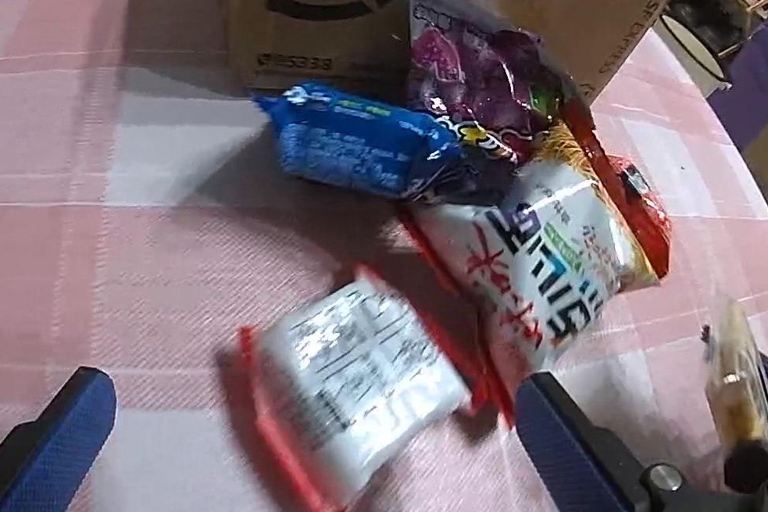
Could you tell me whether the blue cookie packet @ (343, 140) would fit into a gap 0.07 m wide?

Yes

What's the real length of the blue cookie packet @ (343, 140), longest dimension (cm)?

Approx. 7.1 cm

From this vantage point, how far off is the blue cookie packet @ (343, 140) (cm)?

Approx. 16.8 cm

